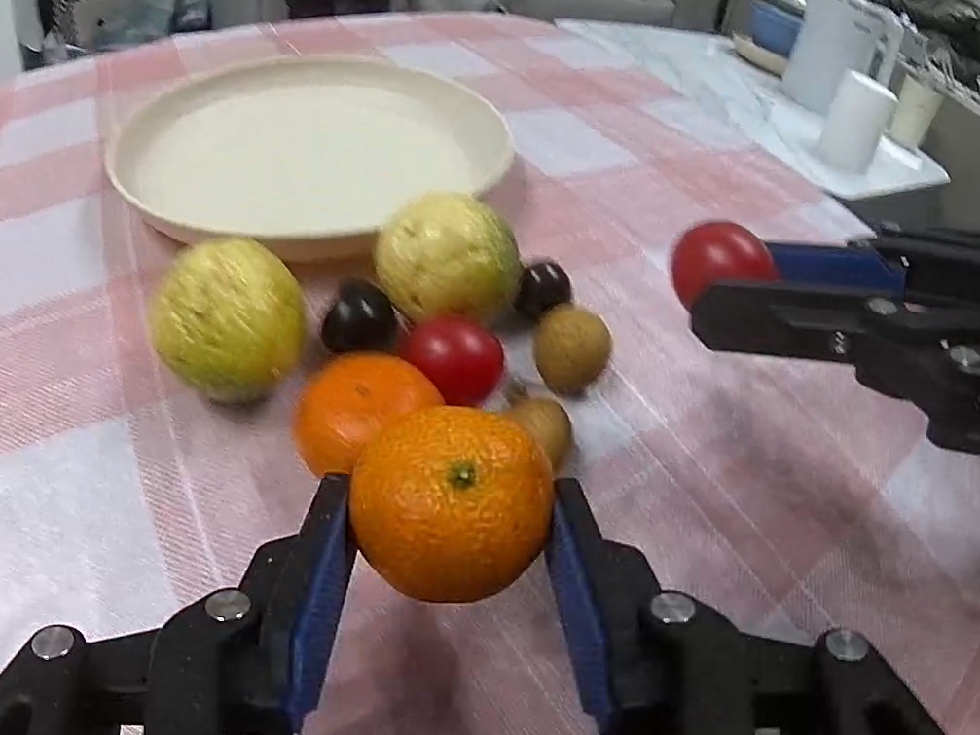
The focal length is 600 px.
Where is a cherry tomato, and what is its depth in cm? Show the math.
Location: (453, 352)
Opposite edges: (423, 322), (492, 391)
Size in the image = sqrt((492 - 423)^2 + (391 - 322)^2) = 98 px
Physical size: about 2.9 cm
Distance = focal length * physical size / size in the image = 600 * 2.9 / 98 = 17.8 cm
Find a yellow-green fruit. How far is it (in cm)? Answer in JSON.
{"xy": [225, 317], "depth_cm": 15.6}
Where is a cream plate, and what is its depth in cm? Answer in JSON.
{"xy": [301, 155], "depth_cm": 29.5}
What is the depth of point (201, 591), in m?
0.138
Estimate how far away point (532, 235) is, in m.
0.270
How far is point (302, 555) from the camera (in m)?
0.093
